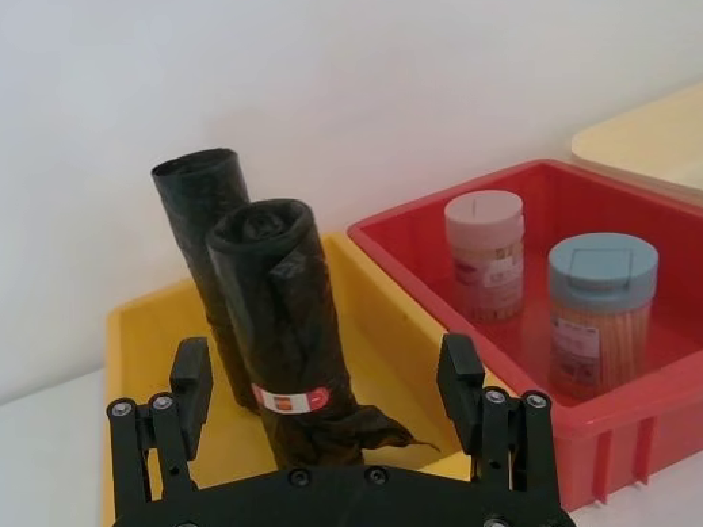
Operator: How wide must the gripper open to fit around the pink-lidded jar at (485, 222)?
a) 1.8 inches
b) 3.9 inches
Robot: a) 1.8 inches
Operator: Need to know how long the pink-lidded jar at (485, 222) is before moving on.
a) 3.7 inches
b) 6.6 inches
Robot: a) 3.7 inches
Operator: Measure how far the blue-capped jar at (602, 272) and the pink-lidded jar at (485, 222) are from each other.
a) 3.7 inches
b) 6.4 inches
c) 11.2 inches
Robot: a) 3.7 inches
